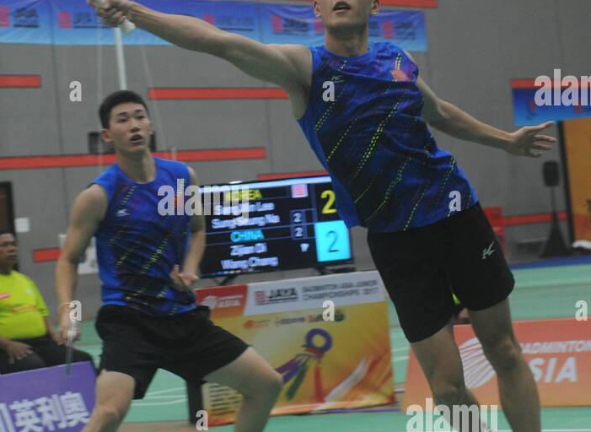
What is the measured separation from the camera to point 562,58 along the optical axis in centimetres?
3388

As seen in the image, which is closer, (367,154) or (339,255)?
(367,154)

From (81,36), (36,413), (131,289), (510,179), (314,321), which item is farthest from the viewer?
(510,179)

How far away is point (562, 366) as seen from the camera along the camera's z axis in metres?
9.83

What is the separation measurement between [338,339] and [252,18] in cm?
1703

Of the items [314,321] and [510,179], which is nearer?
[314,321]

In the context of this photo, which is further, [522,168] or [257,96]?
[522,168]

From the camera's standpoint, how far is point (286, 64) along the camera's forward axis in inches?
182

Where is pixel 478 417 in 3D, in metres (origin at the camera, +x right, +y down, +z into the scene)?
(0.71, 0.78, 5.10)

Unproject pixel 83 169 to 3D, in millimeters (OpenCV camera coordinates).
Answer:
(-3933, -873, 23927)

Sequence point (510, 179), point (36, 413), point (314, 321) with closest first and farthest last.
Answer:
point (36, 413) → point (314, 321) → point (510, 179)

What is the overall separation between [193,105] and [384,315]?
15.5 meters

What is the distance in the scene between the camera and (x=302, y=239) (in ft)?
37.5

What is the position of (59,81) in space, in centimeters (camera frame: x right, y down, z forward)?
(-435, -248, 2371)

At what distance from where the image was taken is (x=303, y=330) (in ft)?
34.7

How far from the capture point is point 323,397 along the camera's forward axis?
10571mm

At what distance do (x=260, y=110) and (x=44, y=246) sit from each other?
5961 mm

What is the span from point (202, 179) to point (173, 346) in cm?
1960

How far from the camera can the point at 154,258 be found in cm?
595

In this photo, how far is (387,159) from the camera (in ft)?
15.7

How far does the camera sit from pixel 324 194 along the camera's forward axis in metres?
11.5

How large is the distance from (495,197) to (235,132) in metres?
7.99

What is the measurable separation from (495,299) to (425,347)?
1.07 feet
